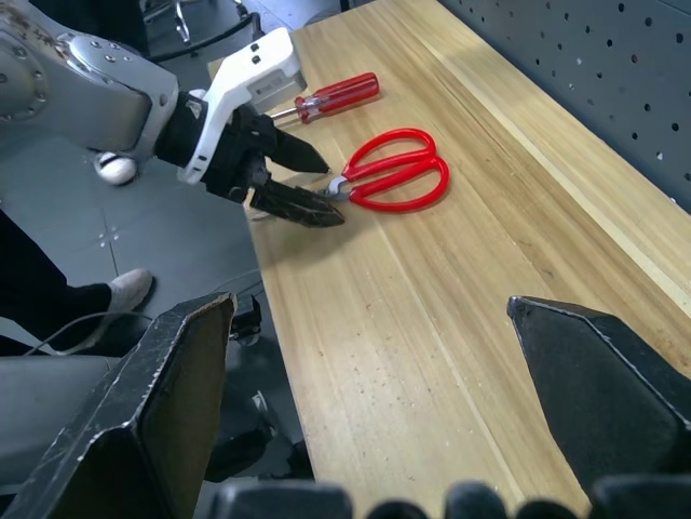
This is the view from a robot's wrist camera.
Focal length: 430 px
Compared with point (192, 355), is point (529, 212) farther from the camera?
yes
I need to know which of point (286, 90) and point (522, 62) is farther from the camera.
point (522, 62)
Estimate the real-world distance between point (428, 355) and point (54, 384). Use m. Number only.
0.290
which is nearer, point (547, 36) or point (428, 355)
point (428, 355)
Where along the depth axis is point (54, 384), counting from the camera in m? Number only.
0.331
